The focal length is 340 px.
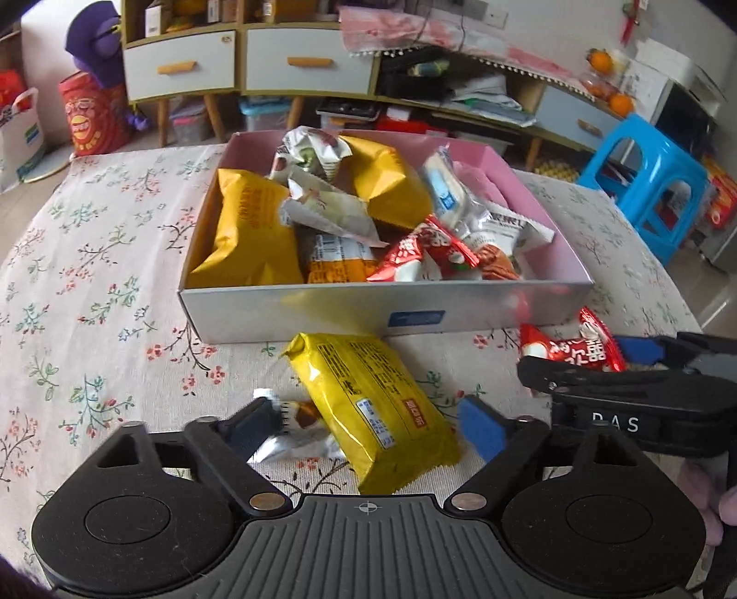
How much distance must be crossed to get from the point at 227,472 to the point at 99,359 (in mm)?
164

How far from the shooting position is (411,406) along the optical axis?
0.476ft

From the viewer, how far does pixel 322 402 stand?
0.140 metres

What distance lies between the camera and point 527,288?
0.184 m

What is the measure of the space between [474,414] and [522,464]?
49mm

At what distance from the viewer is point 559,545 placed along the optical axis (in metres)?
0.043

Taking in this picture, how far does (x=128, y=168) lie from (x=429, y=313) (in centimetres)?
35.1

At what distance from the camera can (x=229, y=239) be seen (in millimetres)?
172

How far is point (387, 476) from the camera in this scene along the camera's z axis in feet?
0.415

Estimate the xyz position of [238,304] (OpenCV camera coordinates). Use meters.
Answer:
(-0.063, -0.007, 0.159)

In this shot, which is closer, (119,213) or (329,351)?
(329,351)

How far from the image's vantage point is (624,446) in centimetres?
7.1

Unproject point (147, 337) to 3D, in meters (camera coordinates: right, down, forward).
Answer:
(-0.135, 0.011, 0.178)

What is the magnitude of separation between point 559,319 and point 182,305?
23.9 centimetres

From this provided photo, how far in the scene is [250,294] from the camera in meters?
0.154

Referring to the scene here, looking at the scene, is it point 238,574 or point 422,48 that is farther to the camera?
point 422,48

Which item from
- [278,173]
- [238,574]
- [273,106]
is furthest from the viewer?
[273,106]
